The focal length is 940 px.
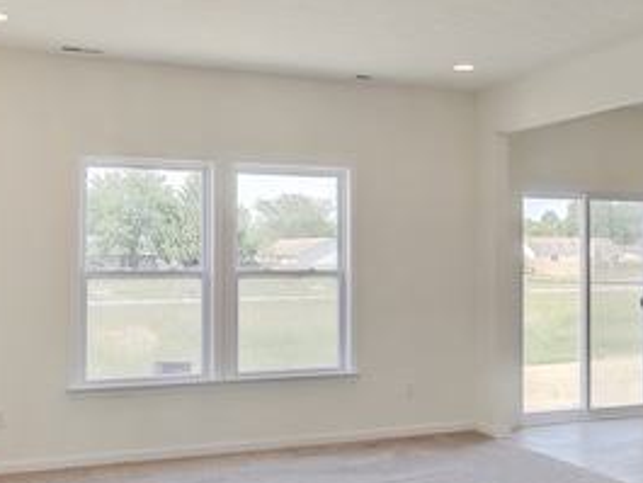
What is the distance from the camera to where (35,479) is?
5897mm

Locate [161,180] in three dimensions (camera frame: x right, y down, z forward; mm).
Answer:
(-1064, -410, 6544)

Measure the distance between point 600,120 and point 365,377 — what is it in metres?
2.97

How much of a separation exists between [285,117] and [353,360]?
1826 mm

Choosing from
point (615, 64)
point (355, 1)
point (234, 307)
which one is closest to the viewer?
point (355, 1)

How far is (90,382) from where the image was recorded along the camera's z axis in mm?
6306

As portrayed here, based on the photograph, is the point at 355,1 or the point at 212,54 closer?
the point at 355,1

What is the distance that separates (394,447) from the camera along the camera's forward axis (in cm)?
654

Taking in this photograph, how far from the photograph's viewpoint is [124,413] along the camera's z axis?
635cm

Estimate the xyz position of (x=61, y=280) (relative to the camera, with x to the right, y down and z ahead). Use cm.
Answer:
(-164, 25, 625)

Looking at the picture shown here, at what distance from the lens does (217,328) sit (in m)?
6.56

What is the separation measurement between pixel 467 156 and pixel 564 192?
100cm

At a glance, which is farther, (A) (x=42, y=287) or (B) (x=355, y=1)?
(A) (x=42, y=287)

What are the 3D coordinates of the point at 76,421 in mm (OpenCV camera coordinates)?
(-1552, 1156, 6263)

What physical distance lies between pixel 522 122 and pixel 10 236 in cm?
352

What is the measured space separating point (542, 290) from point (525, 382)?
770mm

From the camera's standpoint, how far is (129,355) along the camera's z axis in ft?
21.0

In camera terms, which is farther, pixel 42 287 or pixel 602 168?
pixel 602 168

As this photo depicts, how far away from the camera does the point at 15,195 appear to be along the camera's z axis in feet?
20.3

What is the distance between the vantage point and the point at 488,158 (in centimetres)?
710

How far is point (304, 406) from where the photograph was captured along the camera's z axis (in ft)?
22.2

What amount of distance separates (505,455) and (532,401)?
1.38m

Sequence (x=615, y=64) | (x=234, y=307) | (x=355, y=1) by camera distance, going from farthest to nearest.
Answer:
(x=234, y=307)
(x=615, y=64)
(x=355, y=1)
